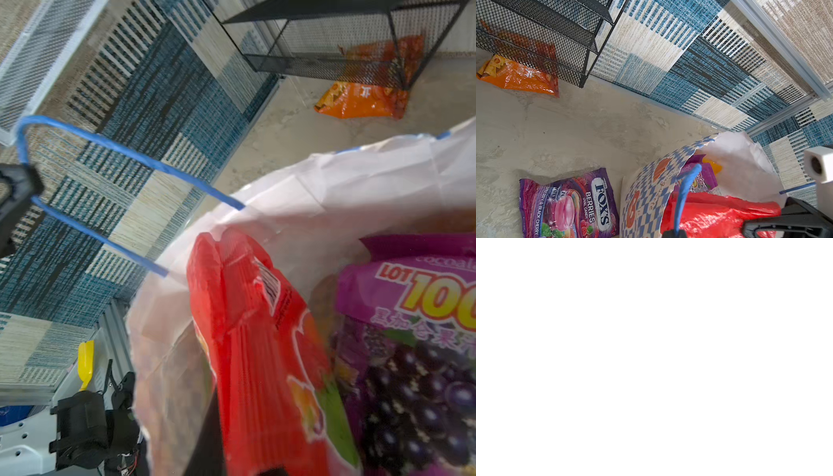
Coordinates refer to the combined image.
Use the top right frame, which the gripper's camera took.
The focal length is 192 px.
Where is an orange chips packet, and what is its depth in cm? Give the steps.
Location: (519, 78)
Edge pixels: (516, 89), (525, 65)
Span in the image = sqrt((525 - 516)^2 + (89 - 65)^2) = 26 px
True span ≈ 5.1 cm
Depth = focal length * true span / span in the image = 192 * 5.1 / 26 = 37.7 cm
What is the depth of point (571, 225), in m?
0.335
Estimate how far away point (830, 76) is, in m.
0.704
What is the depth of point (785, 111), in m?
0.853
